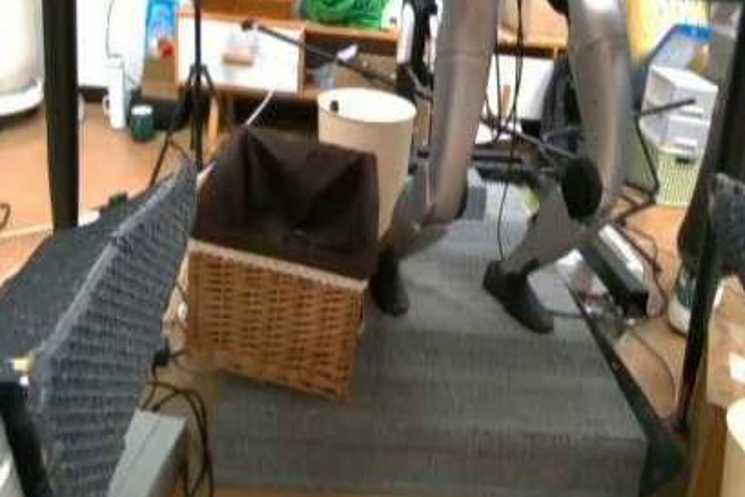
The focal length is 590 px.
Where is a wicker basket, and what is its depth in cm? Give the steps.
Location: (270, 319)
Edge pixels: (189, 299), (353, 340)
Apparent size = √((353 − 189)² + (340 − 299)²) = 169 px
Physical size ≈ 28.2 cm
Distance = focal length × physical size / apparent size = 590 × 28.2 / 169 = 98.4 cm
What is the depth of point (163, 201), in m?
0.110
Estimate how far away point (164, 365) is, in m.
1.236
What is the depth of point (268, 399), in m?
1.014
